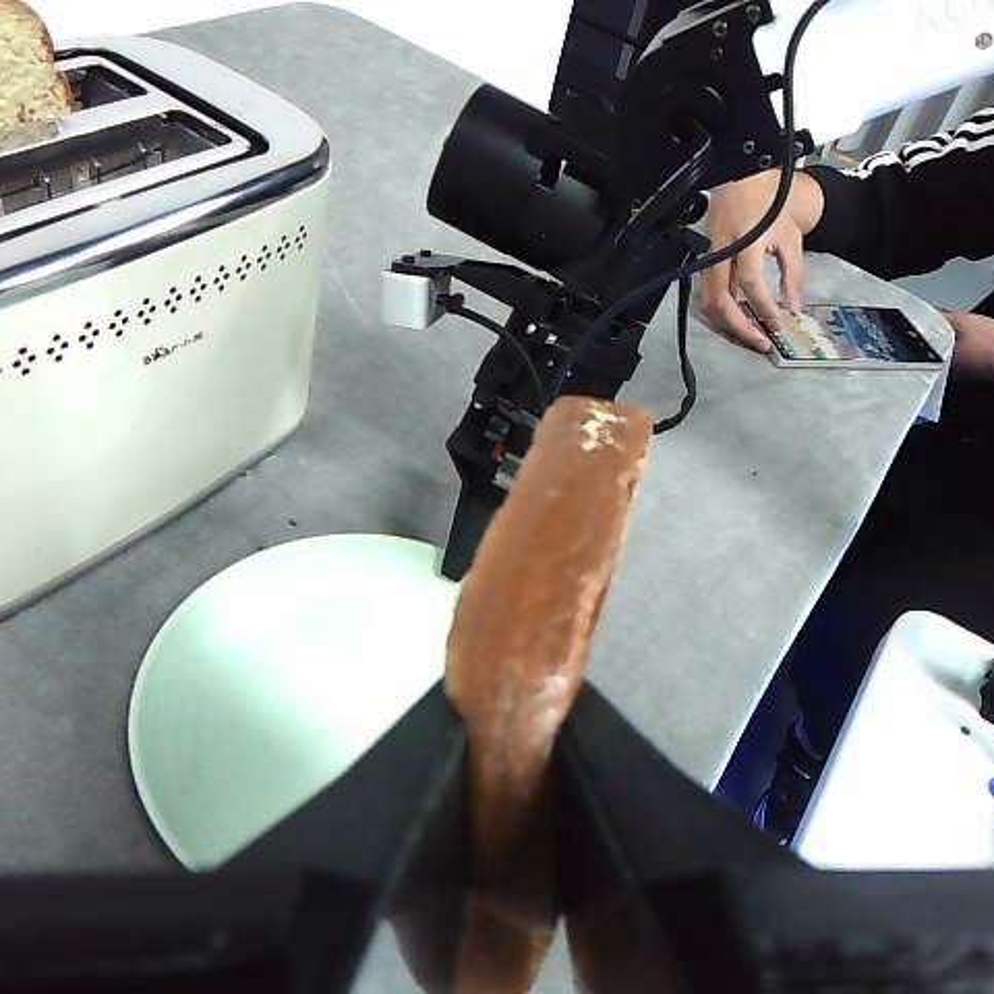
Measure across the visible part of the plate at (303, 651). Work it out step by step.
Physical size ≈ 17.9 cm
Opposite edges: (137, 784), (436, 551)
Size in the image = √((436 − 137)² + (784 − 551)²) = 379 px
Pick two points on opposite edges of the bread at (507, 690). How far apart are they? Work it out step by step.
Physical size ≈ 1.5 cm
Opposite edges: (445, 678), (573, 703)
Size in the image = √((573 − 445)² + (703 − 678)²) = 130 px
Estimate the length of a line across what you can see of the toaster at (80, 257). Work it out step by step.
Physical size ≈ 25.0 cm
Opposite edges: (80, 46), (80, 570)
Size in the image = 570 − 46 = 524 px
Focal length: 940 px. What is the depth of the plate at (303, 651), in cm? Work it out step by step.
Distance from the camera = focal length × physical size ÷ size in the image = 940 × 17.9 ÷ 379 = 44.4 cm
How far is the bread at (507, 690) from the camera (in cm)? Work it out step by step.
Distance from the camera = focal length × physical size ÷ size in the image = 940 × 1.5 ÷ 130 = 10.8 cm
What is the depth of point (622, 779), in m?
0.094
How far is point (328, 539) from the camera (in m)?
0.479
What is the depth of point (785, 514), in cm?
61.5
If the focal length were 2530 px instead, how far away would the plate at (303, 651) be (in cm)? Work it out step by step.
Distance from the camera = focal length × physical size ÷ size in the image = 2530 × 17.9 ÷ 379 = 119.5 cm
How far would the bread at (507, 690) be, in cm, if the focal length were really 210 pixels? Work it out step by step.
Distance from the camera = focal length × physical size ÷ size in the image = 210 × 1.5 ÷ 130 = 2.4 cm
